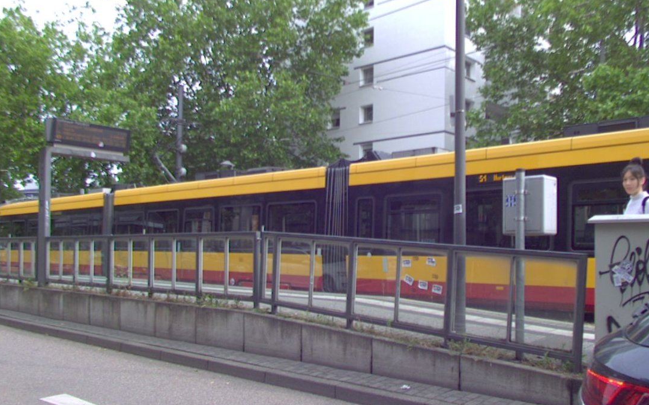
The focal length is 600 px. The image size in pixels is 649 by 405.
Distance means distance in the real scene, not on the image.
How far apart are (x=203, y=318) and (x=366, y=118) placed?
3796cm

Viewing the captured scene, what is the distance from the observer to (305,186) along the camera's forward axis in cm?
1502

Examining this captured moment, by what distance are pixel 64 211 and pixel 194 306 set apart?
60.1ft

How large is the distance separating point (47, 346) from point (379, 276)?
271 inches

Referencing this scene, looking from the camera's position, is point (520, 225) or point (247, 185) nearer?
point (520, 225)

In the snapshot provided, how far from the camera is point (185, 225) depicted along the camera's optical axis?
18561 mm

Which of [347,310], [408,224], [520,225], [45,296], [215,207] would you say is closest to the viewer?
[520,225]

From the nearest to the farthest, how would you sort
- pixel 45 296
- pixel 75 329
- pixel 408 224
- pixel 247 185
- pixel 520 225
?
pixel 520 225 < pixel 75 329 < pixel 45 296 < pixel 408 224 < pixel 247 185

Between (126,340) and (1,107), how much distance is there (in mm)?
38164

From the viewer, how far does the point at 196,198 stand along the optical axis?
18093 millimetres

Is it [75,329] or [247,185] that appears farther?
[247,185]

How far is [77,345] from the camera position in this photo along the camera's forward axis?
9017mm

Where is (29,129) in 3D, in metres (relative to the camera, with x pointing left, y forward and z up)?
(20.13, 41.98, 4.79)

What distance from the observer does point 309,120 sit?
116 ft

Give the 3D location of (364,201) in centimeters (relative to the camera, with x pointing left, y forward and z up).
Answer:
(-92, 1361, 2)

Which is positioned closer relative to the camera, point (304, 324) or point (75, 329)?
point (304, 324)

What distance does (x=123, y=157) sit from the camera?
12799 mm

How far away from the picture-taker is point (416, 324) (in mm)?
5652

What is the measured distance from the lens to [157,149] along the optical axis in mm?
41948

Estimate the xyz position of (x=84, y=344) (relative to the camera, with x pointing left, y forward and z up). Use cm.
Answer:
(355, 890, -205)

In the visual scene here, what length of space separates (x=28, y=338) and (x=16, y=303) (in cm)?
267

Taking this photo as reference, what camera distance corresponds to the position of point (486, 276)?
11419 millimetres

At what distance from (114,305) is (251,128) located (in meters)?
27.6
